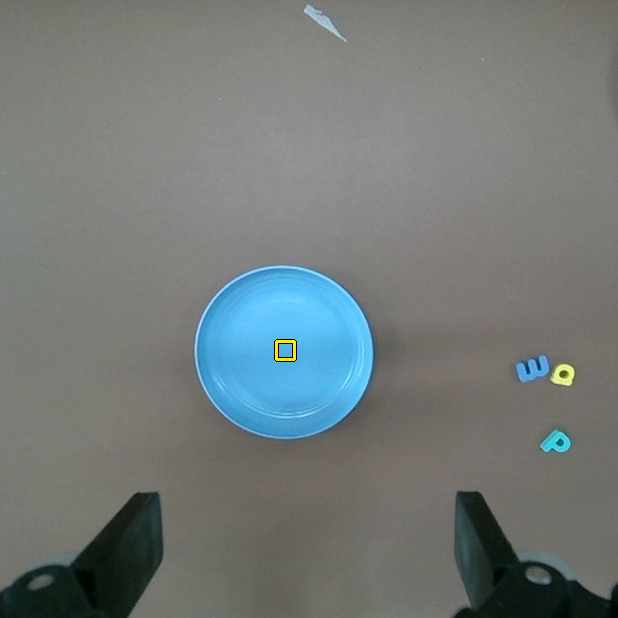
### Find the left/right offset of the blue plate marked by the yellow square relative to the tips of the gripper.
left: 5.5 cm

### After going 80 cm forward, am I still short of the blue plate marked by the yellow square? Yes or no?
no

